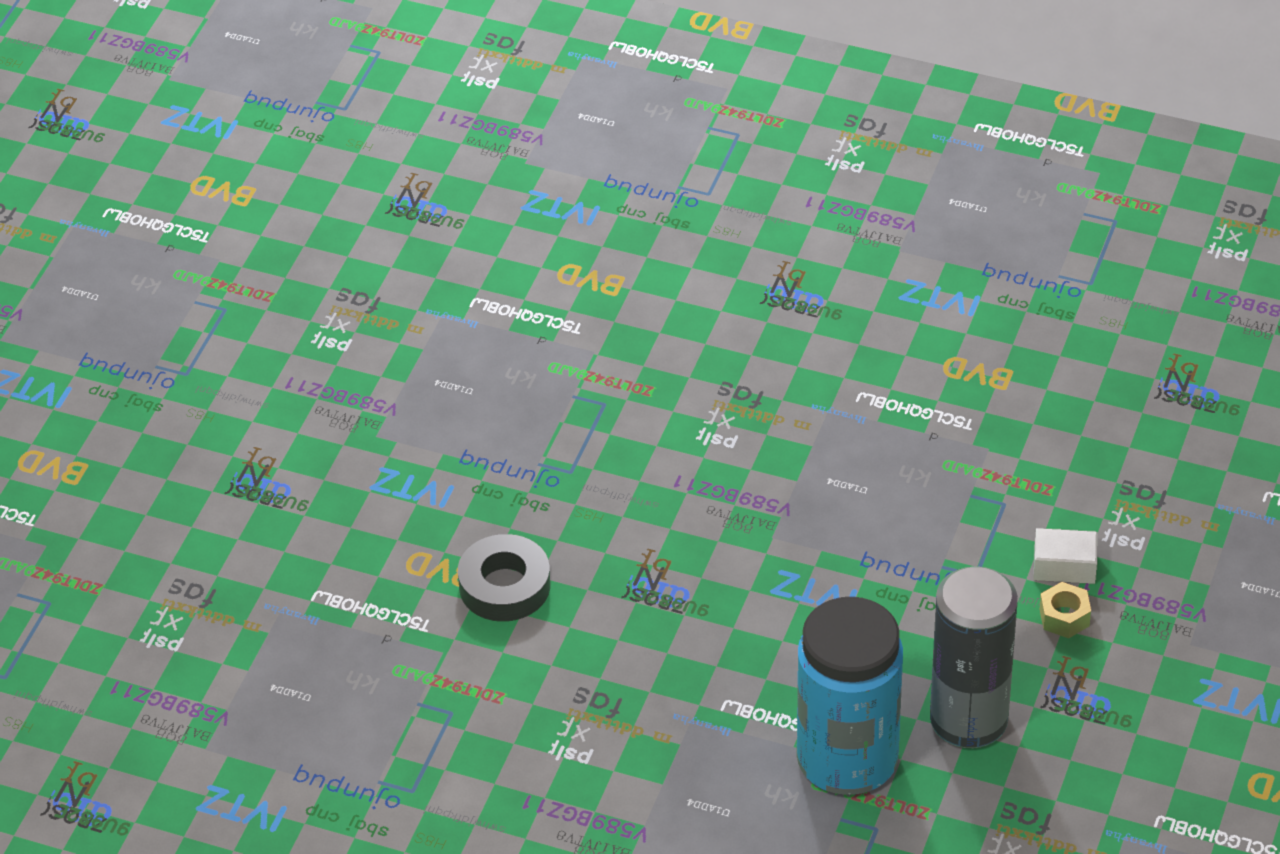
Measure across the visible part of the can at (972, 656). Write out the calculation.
Actual span: about 5.2 cm
Edge pixels: (933, 654), (1012, 660)
Span in pixels = sqrt((1012 - 933)^2 + (660 - 654)^2) = 79 px
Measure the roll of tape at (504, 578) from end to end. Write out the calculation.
Actual span: about 6.3 cm
Edge pixels: (458, 578), (549, 578)
Span in pixels = 549 - 458 = 91 px
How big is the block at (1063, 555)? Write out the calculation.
Actual span: about 4.3 cm
Edge pixels: (1034, 554), (1096, 557)
Span in pixels = sqrt((1096 - 1034)^2 + (557 - 554)^2) = 62 px
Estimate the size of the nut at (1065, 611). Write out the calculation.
Actual span: about 3.8 cm
Edge pixels: (1065, 583), (1065, 636)
Span in pixels = 636 - 583 = 53 px
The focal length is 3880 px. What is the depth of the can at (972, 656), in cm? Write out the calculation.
Distance from the camera = focal length * actual span / span in pixels = 3880 * 5.2 / 79 = 255.4 cm
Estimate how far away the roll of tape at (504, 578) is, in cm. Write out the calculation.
Distance from the camera = focal length * actual span / span in pixels = 3880 * 6.3 / 91 = 268.6 cm
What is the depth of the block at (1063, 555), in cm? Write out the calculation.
Distance from the camera = focal length * actual span / span in pixels = 3880 * 4.3 / 62 = 269.1 cm
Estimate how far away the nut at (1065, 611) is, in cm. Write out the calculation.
Distance from the camera = focal length * actual span / span in pixels = 3880 * 3.8 / 53 = 278.2 cm
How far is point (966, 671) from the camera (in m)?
2.548
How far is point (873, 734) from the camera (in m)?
2.539
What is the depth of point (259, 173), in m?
3.007
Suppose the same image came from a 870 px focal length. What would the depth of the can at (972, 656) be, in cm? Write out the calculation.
Distance from the camera = focal length * actual span / span in pixels = 870 * 5.2 / 79 = 57.3 cm
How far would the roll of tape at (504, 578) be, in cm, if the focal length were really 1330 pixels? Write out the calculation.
Distance from the camera = focal length * actual span / span in pixels = 1330 * 6.3 / 91 = 92.1 cm
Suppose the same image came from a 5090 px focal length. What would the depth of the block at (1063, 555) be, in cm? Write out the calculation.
Distance from the camera = focal length * actual span / span in pixels = 5090 * 4.3 / 62 = 353.0 cm
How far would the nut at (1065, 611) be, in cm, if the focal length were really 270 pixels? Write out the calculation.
Distance from the camera = focal length * actual span / span in pixels = 270 * 3.8 / 53 = 19.4 cm
